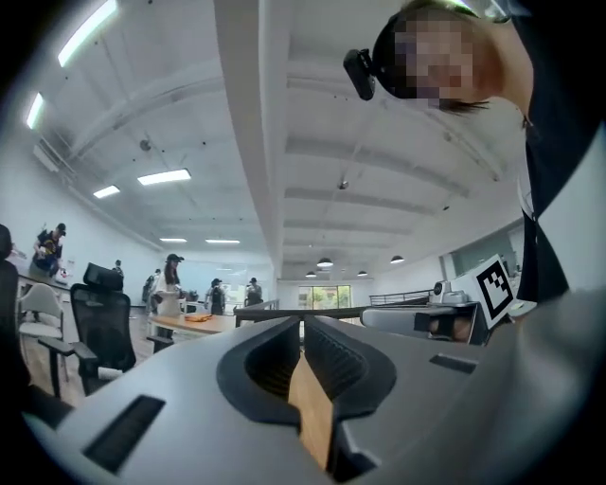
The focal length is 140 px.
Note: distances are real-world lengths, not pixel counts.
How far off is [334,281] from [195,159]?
22.558 feet

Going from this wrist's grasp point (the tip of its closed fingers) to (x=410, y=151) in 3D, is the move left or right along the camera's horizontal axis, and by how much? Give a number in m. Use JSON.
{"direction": "right", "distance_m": 2.311}

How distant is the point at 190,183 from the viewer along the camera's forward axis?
122.26 inches

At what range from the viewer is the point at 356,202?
401.1 centimetres

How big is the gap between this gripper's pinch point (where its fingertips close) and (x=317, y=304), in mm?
6935

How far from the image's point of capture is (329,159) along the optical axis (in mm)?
2837

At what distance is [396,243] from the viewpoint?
6.326 m

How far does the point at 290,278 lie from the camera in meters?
6.900

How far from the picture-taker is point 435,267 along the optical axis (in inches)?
178.22

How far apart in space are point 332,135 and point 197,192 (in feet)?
12.635

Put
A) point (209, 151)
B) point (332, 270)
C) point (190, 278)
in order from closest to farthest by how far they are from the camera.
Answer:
point (209, 151)
point (190, 278)
point (332, 270)

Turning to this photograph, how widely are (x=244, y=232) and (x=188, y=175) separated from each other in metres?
4.190

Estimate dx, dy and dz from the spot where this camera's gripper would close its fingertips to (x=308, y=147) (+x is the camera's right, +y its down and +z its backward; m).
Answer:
(0.098, -1.889, -2.331)

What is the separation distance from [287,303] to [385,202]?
19.245ft

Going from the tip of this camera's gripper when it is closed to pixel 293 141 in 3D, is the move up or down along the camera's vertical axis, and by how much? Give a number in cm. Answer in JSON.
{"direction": "up", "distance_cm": 199.4}

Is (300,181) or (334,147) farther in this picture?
(300,181)

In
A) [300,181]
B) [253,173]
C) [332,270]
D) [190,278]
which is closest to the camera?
[253,173]

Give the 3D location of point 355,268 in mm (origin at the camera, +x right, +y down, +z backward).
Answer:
(2713, 1316, -7031)

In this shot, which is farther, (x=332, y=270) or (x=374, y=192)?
(x=332, y=270)

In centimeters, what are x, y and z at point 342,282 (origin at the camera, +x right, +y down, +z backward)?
(192.8, 194.2, -669.2)

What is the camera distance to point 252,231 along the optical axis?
233.21 inches

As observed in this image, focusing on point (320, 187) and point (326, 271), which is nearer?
point (320, 187)

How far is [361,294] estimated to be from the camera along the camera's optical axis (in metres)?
6.466

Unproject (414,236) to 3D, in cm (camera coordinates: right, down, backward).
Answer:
(506.0, -30.1, -553.3)

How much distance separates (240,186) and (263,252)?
10.716 feet

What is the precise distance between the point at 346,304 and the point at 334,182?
546.4 centimetres

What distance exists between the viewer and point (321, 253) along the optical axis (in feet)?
22.791
